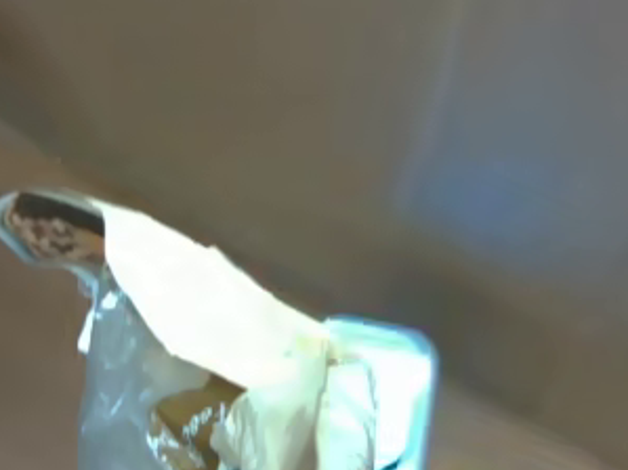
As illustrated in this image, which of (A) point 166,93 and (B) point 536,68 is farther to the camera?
(A) point 166,93

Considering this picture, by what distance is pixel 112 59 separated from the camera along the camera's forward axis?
54.1 centimetres

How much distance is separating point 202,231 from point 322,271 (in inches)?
5.03

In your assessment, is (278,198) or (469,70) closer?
(469,70)

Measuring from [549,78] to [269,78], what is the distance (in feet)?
0.617

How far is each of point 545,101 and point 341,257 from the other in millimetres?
219

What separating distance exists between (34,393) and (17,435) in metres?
0.034

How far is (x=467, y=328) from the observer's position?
19.90 inches

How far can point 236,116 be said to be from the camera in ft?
1.646

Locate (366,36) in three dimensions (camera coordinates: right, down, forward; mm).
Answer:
(31, -115, 399)

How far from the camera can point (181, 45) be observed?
1.604 feet

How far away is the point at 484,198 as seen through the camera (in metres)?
0.424

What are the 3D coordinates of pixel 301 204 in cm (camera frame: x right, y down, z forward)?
(-0.9, -2.3, 52.3)

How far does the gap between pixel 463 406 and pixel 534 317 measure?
101 millimetres

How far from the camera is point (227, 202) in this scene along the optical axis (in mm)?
574

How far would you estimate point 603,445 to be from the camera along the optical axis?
0.501 meters

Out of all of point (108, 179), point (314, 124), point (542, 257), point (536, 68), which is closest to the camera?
point (536, 68)

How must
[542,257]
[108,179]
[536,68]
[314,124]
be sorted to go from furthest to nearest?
[108,179]
[314,124]
[542,257]
[536,68]

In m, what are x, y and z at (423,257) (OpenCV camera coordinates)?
(0.078, 0.016, 0.486)

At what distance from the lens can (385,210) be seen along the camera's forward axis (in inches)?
18.80

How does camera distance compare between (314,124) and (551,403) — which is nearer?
(314,124)

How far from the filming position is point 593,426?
496 millimetres

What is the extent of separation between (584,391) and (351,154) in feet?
0.776
